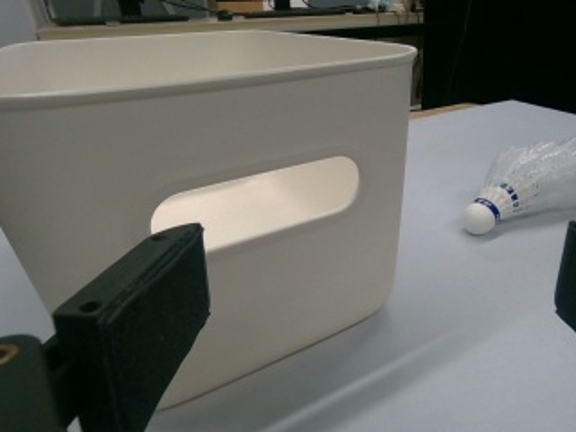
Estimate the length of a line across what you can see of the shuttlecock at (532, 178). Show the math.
Real size: about 5.5 cm
Edge pixels: (526, 148), (540, 209)
Size in the image = sqrt((540 - 526)^2 + (209 - 148)^2) = 63 px
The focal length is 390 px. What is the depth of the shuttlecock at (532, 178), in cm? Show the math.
Distance from the camera = focal length * real size / size in the image = 390 * 5.5 / 63 = 34.0 cm
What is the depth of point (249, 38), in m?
0.343
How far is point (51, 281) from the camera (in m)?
0.133
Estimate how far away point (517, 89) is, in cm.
136.8
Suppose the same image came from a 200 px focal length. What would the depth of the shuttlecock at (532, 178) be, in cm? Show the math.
Distance from the camera = focal length * real size / size in the image = 200 * 5.5 / 63 = 17.5 cm
